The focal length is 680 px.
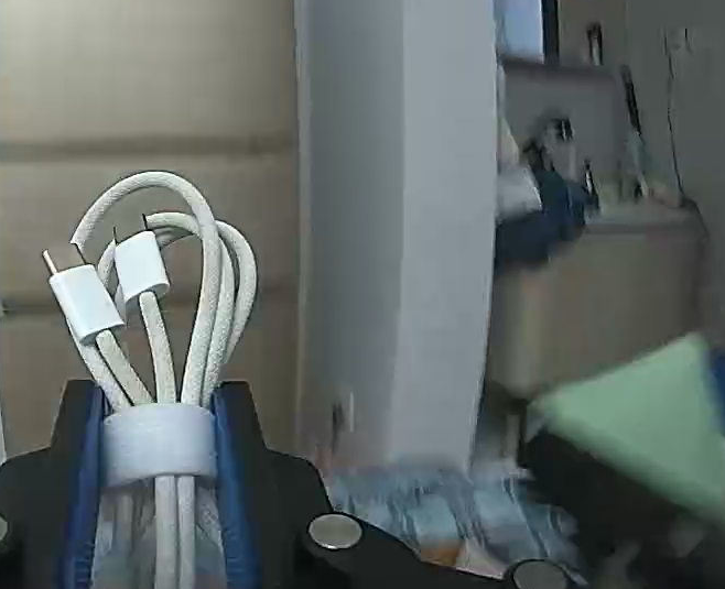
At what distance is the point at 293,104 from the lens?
110.1 cm

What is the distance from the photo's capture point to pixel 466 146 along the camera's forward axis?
4.525ft

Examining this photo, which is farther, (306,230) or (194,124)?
(306,230)

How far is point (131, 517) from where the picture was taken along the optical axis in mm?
108

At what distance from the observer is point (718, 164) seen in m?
1.909

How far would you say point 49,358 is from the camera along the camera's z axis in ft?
3.260

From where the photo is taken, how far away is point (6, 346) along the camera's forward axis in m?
0.960

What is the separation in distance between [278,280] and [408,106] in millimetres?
441

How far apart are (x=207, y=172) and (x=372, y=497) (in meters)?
0.762

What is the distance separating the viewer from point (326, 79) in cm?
156.7

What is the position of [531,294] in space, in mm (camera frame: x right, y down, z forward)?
(393, 6, 1530)

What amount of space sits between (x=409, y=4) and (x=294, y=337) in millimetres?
682

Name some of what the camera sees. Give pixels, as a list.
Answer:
- green pouch (653, 431)
- coiled white charging cable (158, 364)

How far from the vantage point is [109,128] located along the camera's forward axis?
96.8 centimetres

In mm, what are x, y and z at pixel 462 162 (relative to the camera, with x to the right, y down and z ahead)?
(213, -264, 1381)

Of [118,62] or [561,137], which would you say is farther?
[561,137]

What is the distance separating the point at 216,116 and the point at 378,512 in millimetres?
803

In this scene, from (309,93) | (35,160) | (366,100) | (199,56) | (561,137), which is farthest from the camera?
(561,137)
